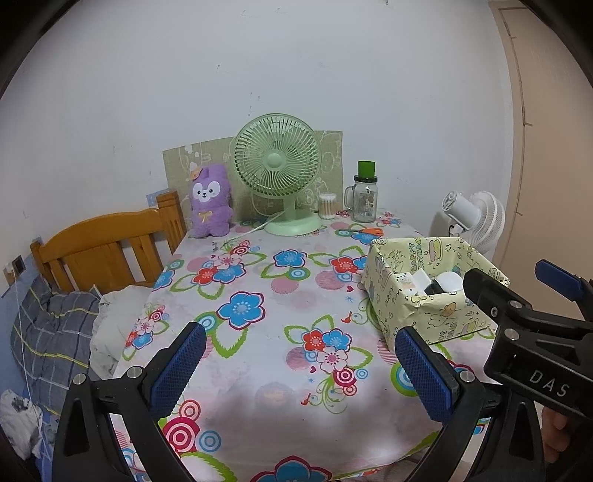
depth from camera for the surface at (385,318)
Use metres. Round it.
About 0.28 m.
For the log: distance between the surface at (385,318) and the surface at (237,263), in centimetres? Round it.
Estimated: 35 cm.
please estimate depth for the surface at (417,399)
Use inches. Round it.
8 in or so.
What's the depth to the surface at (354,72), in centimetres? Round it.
Somewhere near 56 cm.
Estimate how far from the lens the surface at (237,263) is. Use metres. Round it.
Close to 0.51 m.
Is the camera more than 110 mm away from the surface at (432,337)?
yes
